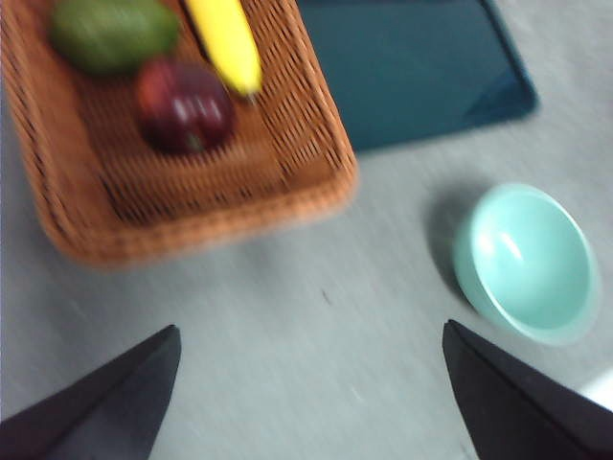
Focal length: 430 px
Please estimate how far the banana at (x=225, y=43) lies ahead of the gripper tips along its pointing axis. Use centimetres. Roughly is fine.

24 centimetres

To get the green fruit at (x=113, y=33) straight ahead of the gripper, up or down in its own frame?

Up

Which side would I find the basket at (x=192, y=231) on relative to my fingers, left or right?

Left

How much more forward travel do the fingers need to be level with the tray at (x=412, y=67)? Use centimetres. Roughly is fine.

35 centimetres

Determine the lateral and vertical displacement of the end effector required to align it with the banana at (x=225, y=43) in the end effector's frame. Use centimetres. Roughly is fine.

Left: 6 centimetres and up: 9 centimetres

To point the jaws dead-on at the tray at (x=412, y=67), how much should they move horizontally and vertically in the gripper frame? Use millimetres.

Right: 96 millimetres and up: 71 millimetres

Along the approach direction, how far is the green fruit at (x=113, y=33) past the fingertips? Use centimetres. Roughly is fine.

20 centimetres

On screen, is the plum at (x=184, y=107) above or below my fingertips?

Above

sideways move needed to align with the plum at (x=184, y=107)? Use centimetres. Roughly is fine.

Left: 8 centimetres

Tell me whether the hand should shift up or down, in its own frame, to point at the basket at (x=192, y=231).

Down

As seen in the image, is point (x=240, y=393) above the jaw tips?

No

